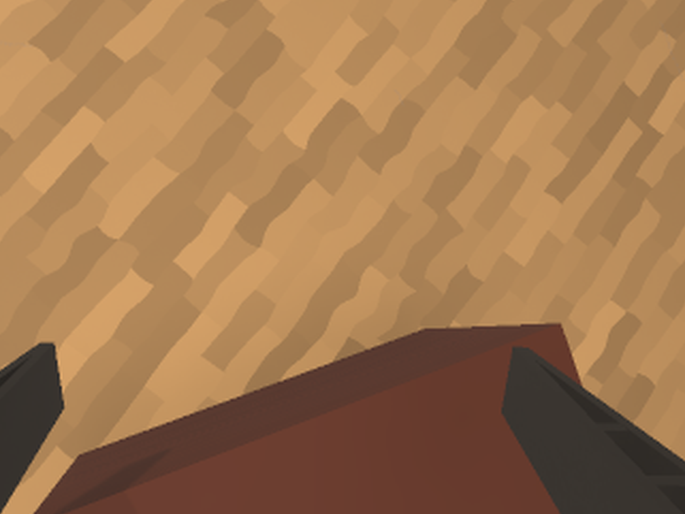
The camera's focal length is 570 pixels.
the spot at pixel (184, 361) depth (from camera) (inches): 6.6
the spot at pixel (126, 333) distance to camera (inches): 6.5
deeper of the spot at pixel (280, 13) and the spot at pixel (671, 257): spot at pixel (671, 257)
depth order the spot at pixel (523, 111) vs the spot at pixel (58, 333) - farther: spot at pixel (523, 111)
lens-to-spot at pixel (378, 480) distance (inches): 4.4
